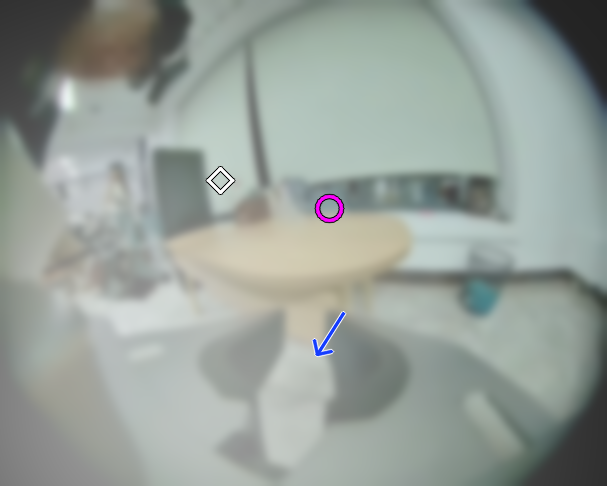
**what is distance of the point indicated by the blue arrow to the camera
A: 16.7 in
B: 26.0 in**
A: 16.7 in

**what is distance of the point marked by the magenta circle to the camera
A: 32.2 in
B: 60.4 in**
A: 32.2 in

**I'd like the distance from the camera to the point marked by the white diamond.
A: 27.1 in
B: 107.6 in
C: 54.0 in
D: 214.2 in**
C: 54.0 in

